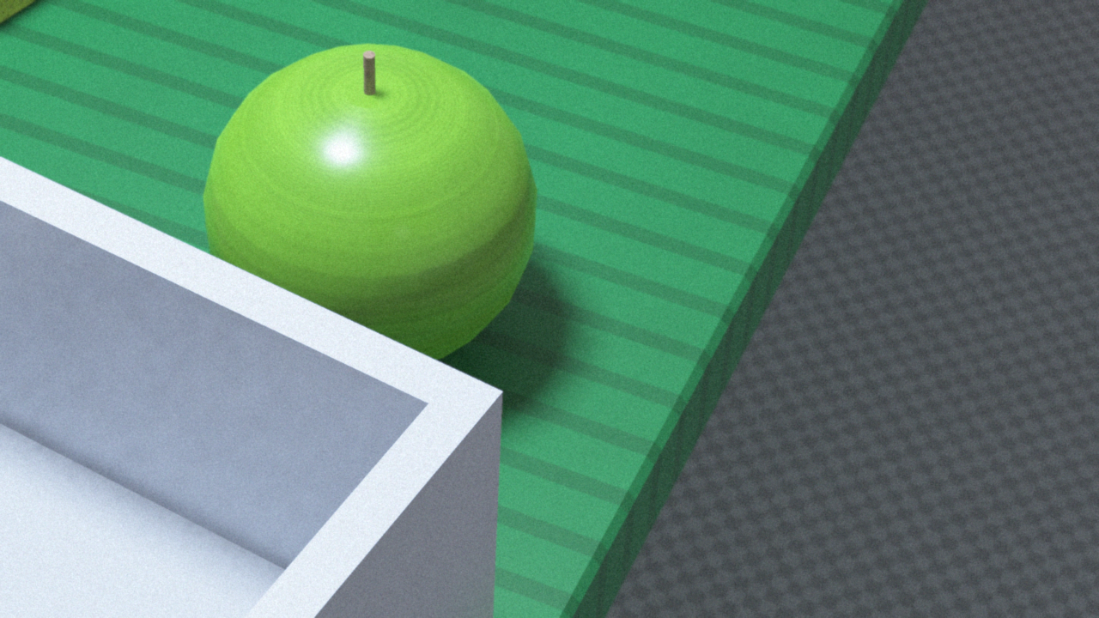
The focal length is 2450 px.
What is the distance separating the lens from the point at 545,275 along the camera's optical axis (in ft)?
1.888

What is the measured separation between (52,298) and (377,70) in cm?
8.5

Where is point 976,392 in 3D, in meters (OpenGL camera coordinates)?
(0.279, -0.055, -1.603)

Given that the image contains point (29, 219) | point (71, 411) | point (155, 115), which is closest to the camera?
point (29, 219)

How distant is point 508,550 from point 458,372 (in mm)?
78

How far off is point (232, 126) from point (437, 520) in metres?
0.122

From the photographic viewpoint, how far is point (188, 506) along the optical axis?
1.682 ft

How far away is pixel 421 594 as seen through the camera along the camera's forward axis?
45.3cm

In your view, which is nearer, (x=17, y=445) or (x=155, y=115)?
(x=17, y=445)

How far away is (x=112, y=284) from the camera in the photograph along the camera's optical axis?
18.71 inches

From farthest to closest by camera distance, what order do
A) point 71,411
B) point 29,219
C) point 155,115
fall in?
point 155,115 > point 71,411 > point 29,219

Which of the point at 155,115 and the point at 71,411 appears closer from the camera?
the point at 71,411

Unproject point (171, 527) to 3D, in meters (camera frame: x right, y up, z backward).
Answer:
(-0.079, -0.046, -0.514)

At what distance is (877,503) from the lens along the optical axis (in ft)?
5.032

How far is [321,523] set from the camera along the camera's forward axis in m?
0.489

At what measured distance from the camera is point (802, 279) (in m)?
1.670

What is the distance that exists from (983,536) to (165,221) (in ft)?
3.331

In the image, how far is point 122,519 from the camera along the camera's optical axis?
515 millimetres

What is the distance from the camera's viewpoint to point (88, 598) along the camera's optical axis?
500mm

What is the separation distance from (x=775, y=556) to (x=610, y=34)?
899 mm

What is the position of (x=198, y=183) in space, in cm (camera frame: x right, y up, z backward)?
(-8.5, 3.0, -59.3)

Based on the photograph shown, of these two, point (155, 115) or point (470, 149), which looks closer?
point (470, 149)

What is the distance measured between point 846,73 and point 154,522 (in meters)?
0.224
